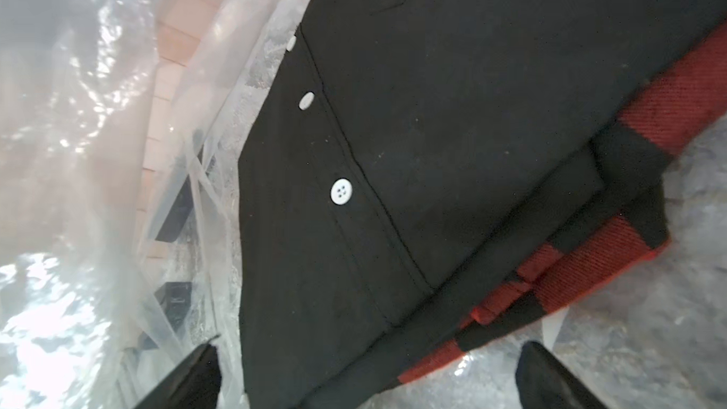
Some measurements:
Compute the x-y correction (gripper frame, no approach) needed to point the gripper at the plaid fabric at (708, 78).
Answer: It's 9.6 cm right and 6.2 cm up in the gripper's frame.
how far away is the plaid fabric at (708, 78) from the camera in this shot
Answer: Estimated at 10.3 cm.
